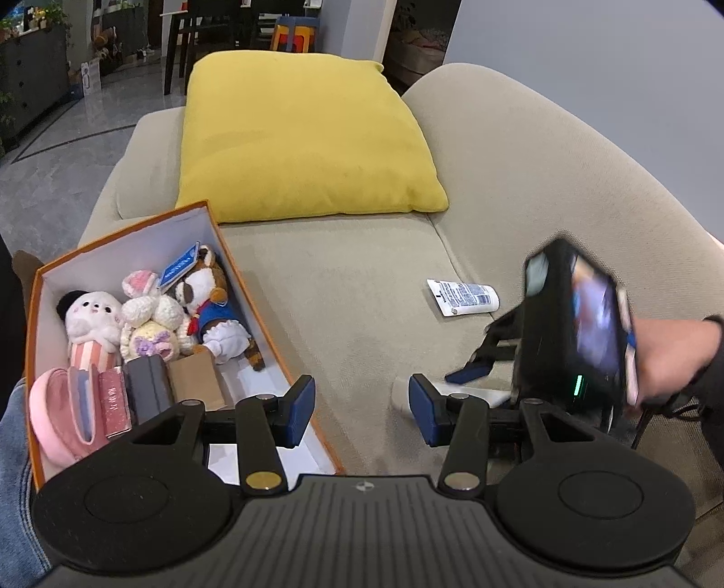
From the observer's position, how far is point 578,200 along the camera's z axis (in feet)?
1.14

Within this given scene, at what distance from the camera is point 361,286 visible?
1.332 ft

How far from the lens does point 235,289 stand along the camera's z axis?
0.28m

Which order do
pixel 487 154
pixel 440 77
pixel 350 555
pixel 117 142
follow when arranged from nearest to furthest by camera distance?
1. pixel 350 555
2. pixel 487 154
3. pixel 440 77
4. pixel 117 142

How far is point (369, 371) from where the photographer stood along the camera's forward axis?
0.33 metres

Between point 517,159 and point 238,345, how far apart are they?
443 millimetres

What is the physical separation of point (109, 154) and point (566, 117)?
1.93 metres

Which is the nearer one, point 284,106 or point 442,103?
point 284,106

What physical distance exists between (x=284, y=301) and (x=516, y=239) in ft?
1.03

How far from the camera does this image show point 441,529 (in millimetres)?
46

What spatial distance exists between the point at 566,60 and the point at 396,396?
27.51 inches

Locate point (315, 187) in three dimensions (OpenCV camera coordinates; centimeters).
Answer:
(-6.9, -15.7, 46.0)

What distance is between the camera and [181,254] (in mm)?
324

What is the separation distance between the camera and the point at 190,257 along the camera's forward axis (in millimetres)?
301

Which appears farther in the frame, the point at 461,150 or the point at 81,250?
the point at 461,150

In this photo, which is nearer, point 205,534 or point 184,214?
point 205,534

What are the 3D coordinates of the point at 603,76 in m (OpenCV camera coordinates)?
(0.434, -0.398, 0.386)

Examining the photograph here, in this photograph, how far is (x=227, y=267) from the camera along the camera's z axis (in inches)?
11.22

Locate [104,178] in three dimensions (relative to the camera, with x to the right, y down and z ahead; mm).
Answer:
(-1189, -543, 1129)

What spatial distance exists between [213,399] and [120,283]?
0.18 m

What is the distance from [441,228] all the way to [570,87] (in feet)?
1.36

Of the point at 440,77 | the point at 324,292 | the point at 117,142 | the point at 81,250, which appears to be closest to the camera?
the point at 81,250

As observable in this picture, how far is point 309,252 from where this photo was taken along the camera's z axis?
0.43 metres
